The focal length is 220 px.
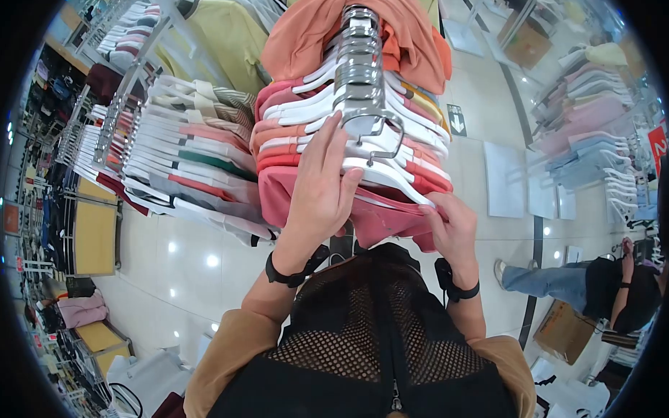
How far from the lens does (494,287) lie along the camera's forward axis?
1.451 metres

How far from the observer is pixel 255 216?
0.548m

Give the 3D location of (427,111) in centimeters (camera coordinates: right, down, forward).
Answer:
(18.4, -19.3, 38.3)

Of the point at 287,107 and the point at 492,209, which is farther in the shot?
the point at 492,209

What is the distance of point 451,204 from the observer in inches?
10.76

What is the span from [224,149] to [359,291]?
0.407 metres

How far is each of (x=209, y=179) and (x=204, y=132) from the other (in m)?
0.111

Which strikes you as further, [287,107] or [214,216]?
[214,216]

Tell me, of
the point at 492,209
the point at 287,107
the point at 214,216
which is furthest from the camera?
the point at 492,209

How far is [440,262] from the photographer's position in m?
0.377

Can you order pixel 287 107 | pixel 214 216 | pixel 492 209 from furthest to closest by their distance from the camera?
pixel 492 209, pixel 214 216, pixel 287 107

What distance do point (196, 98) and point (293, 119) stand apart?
27.9 cm

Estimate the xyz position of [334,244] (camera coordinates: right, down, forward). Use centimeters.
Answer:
(0.1, 22.2, 137.3)

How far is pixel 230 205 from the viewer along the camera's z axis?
45.3cm

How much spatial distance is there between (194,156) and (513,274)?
5.914ft

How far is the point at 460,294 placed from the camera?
0.323 meters

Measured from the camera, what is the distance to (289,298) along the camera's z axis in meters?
0.360

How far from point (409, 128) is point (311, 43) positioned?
225 mm

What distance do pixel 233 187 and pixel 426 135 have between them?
0.413 metres

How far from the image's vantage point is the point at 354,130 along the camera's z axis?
0.187 m

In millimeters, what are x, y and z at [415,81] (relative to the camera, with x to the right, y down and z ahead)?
(150, -236, 345)

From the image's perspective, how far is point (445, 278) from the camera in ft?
1.180
